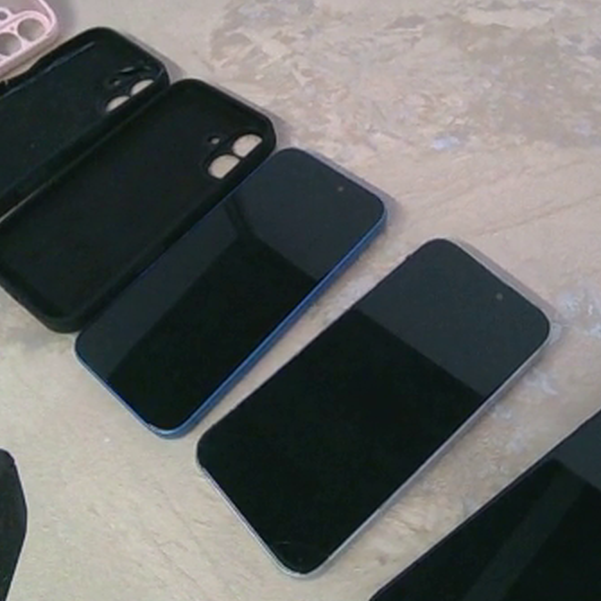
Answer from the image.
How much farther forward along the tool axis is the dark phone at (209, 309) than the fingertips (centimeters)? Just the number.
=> 19.6
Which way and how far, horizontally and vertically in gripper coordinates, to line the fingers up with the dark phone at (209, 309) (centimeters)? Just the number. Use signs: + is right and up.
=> (-5.9, -9.0)
